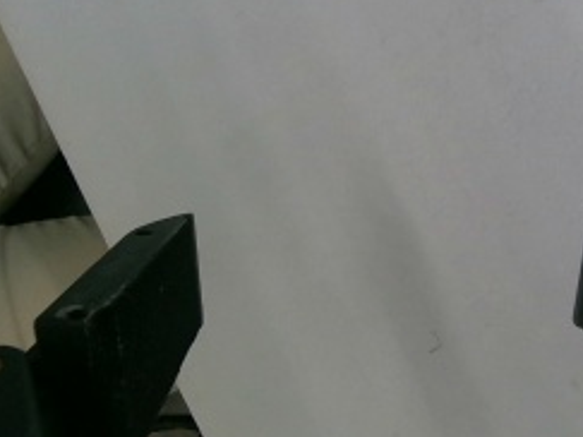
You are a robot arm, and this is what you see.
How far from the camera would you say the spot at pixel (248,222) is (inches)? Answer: The depth is 8.3 inches.
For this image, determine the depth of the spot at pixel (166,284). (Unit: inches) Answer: Around 3.5 inches.
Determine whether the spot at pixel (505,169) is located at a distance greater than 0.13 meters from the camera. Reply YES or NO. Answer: YES.
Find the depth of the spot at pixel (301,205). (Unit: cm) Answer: About 20.7 centimeters.
